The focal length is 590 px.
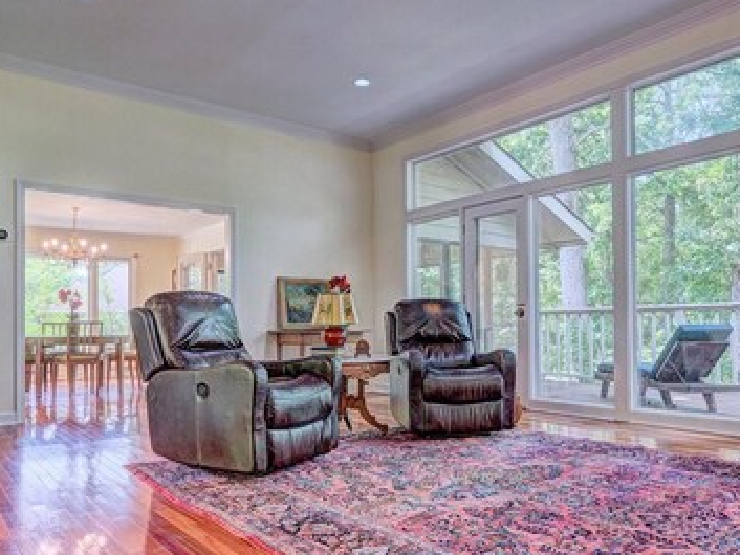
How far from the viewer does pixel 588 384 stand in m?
5.30

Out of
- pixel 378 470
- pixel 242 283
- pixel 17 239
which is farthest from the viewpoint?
pixel 242 283

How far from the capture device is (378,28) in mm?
4508

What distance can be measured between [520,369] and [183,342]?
313 cm

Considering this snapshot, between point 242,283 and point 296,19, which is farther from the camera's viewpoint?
point 242,283

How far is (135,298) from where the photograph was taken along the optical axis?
1093cm

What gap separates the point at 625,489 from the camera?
2.57 meters

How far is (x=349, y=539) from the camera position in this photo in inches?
82.3

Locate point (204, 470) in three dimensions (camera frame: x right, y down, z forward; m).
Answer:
(-0.88, 1.05, 3.22)

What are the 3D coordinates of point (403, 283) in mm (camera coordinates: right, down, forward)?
(407, 89, 6738)

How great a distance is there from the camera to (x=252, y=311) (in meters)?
6.27

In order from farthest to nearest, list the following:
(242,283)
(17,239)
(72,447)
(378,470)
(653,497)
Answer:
(242,283)
(17,239)
(72,447)
(378,470)
(653,497)

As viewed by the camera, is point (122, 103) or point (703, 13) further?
point (122, 103)

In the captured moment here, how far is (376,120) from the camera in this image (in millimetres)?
6561

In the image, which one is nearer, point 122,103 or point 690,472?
point 690,472

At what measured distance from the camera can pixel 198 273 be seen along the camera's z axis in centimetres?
1059

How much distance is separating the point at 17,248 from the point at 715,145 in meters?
5.45

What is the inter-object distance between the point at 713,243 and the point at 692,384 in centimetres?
107

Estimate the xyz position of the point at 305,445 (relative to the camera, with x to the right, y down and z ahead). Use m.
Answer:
(-0.34, 0.93, 3.24)

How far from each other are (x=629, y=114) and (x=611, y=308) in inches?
62.2

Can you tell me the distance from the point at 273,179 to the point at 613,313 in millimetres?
3780

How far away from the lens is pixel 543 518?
7.29 feet

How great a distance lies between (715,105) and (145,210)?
767 cm
